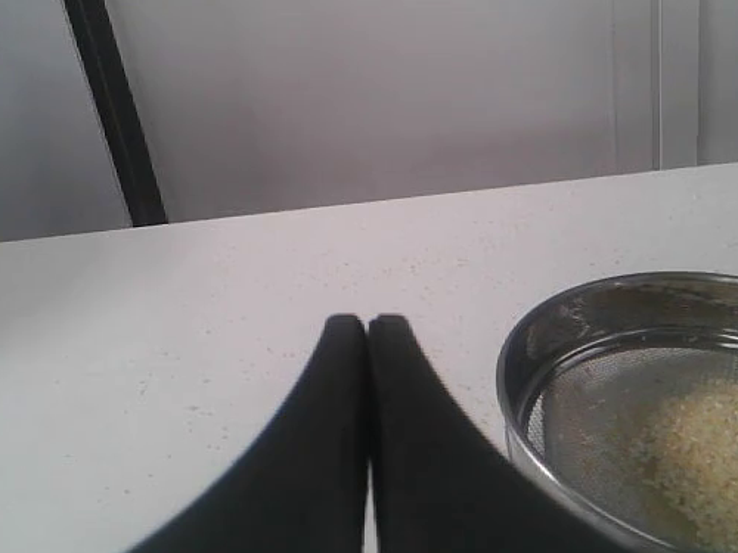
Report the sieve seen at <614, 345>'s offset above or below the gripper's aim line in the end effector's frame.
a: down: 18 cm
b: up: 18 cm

a

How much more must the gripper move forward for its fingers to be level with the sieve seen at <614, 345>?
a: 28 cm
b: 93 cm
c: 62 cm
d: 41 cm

a

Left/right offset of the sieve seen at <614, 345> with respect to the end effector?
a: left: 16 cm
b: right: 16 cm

b

